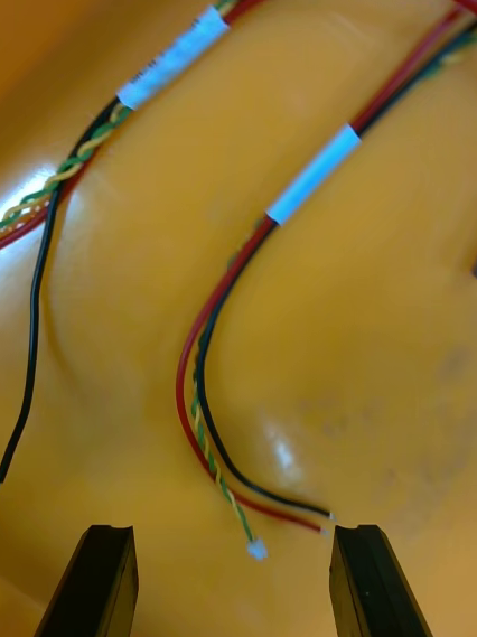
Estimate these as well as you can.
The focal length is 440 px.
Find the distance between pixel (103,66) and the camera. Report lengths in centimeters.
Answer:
The camera is 8.6 centimeters from pixel (103,66).
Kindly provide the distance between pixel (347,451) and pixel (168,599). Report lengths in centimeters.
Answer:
8.7 centimeters or so.
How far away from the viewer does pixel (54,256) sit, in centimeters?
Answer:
The camera is 10.2 centimeters from pixel (54,256).
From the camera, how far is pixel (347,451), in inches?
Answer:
The camera is 4.9 inches from pixel (347,451).
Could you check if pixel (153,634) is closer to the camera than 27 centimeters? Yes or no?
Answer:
Yes.
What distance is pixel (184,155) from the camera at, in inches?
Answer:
Somewhere near 3.7 inches.
